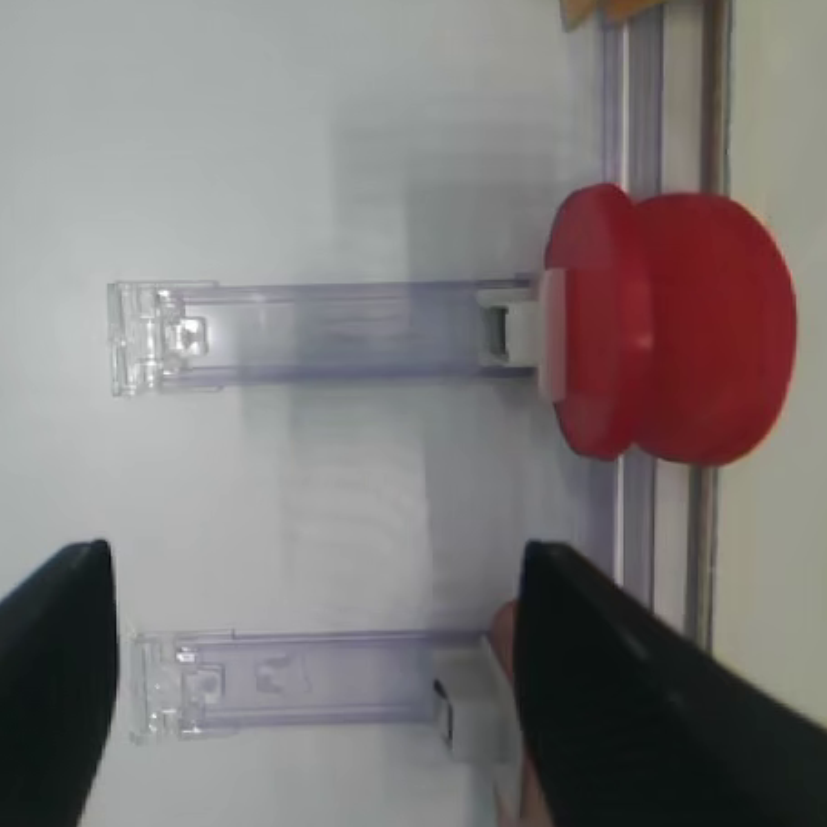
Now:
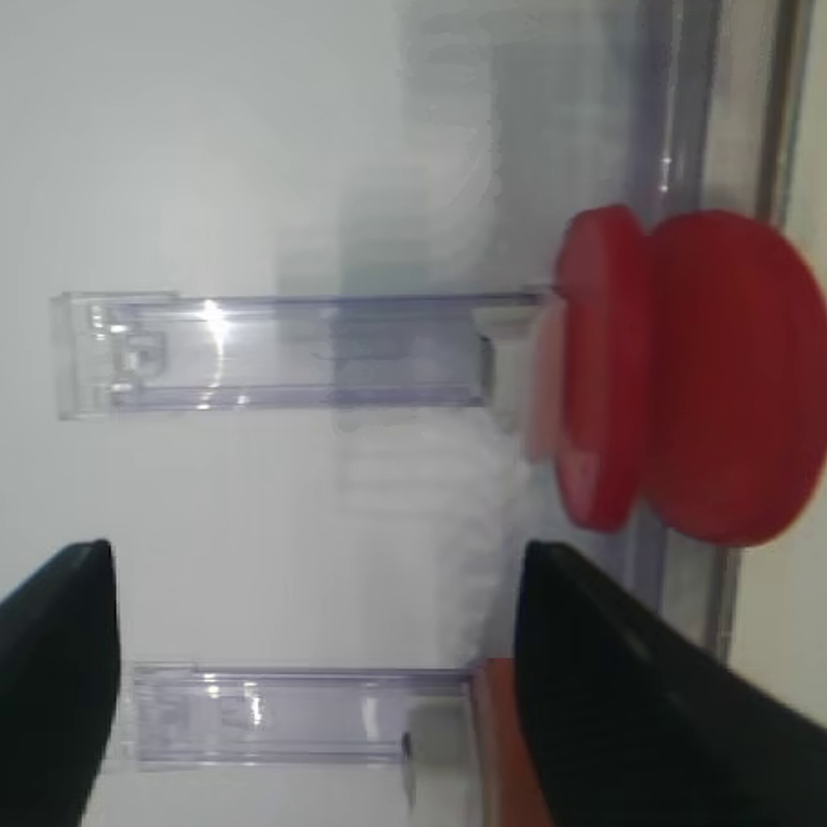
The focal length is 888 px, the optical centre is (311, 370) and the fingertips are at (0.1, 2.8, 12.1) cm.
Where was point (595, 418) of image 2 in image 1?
[597, 367]
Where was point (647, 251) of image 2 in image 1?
[637, 220]
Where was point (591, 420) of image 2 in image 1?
[593, 369]
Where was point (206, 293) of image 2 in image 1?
[241, 282]
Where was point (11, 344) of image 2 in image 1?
[67, 328]
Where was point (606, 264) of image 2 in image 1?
[604, 229]
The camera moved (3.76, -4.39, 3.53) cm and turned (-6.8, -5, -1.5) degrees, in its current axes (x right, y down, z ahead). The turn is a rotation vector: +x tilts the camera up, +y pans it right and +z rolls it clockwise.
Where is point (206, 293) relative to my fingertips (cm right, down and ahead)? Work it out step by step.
Match in image 1: (241, 282)
Lens distortion: small
Corrected for the turn = (241, 282) rotated by (6.8, 5, 1.5) degrees = (322, 173)
Parallax in y = 173 − 293 = -120 px
Pixels from centre = 173 − 370 = -197 px
Depth = (focal length × move down − pixels from centre × move ahead) / parallax = (888 × (-4.39) − (-197) × 3.53) / (-120) = (-3898.32 − (-695.41)) / (-120) = -3202.91 / (-120) = 26.7 cm
Right of the camera = (x − centre x) × depth / focal length = (206 − 311) × 26.7 / 888 = -3.2 cm
Down from the camera = (y − centre y) × depth / focal length = (293 − 370) × 26.7 / 888 = -2.3 cm
From the fingertips = (right, down, depth) − fingertips = (-3.2, -2.3, 26.7) − (0.1, 2.8, 12.1) = (-3.3, -5.1, 14.6) cm
Would closing now pinch that exact spot? no
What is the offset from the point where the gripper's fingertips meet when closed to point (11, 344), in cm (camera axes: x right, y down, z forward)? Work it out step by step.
Match in image 1: (67, 328)
Lens distortion: small
Corrected for the turn = (67, 328) rotated by (6.8, 5, 1.5) degrees = (149, 218)
Parallax in x = 149 − 11 = 138 px
Pixels from centre = 149 − 311 = -162 px
Depth = (focal length × move right − pixels from centre × move ahead) / parallax = (888 × 3.76 − (-162) × 3.53) / 138 = (3338.88 − (-571.86)) / 138 = 3910.74 / 138 = 28.3 cm
Right of the camera = (x − centre x) × depth / focal length = (11 − 311) × 28.3 / 888 = -9.6 cm
Down from the camera = (y − centre y) × depth / focal length = (344 − 370) × 28.3 / 888 = -0.8 cm
From the fingertips = (right, down, depth) − fingertips = (-9.6, -0.8, 28.3) − (0.1, 2.8, 12.1) = (-9.7, -3.6, 16.2) cm
Would closing now pinch that exact spot? no
